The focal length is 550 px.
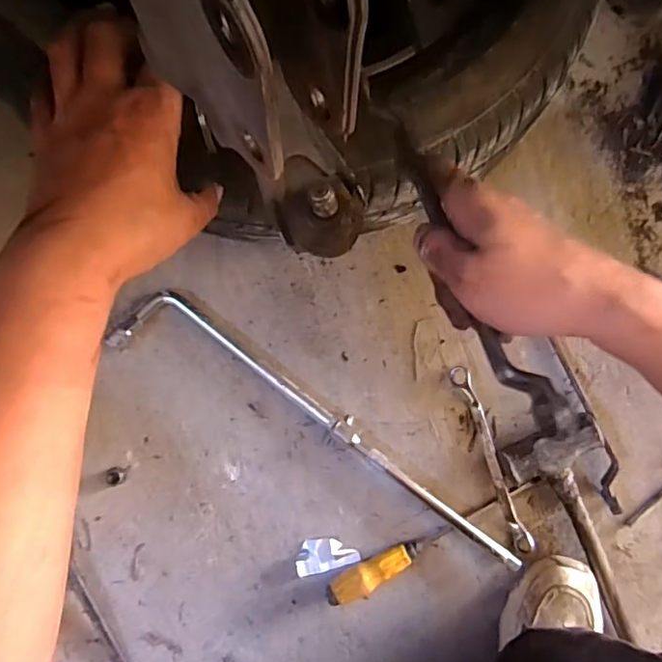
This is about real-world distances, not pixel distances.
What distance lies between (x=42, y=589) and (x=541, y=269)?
0.258 meters

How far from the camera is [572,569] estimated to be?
55.0 centimetres

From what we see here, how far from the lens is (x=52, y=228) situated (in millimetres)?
264

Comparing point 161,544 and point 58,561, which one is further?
point 161,544

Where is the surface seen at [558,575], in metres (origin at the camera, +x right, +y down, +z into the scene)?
(0.238, 0.256, 0.544)

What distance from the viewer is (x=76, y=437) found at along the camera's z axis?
258 millimetres

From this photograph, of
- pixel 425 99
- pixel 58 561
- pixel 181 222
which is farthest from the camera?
pixel 425 99

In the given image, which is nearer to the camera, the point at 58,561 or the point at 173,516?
the point at 58,561

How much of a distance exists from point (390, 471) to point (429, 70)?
0.385 meters

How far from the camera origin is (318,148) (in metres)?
0.331

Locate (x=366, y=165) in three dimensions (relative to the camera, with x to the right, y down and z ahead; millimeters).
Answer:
(30, -131, 442)

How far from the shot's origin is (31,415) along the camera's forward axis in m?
0.239

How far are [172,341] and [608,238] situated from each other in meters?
0.506

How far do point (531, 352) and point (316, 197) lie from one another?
40.2cm

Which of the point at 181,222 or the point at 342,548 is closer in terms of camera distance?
the point at 181,222

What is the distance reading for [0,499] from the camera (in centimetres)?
22.6

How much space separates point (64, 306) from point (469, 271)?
18.5cm

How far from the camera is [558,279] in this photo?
255 millimetres

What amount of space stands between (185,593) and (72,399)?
424 mm

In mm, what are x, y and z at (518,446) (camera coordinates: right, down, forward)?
(204, 125, 571)

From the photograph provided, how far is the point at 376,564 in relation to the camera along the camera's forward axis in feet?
1.860

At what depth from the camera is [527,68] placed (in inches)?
17.43

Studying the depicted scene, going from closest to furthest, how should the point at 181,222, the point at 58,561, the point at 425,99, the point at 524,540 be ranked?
the point at 58,561 → the point at 181,222 → the point at 425,99 → the point at 524,540
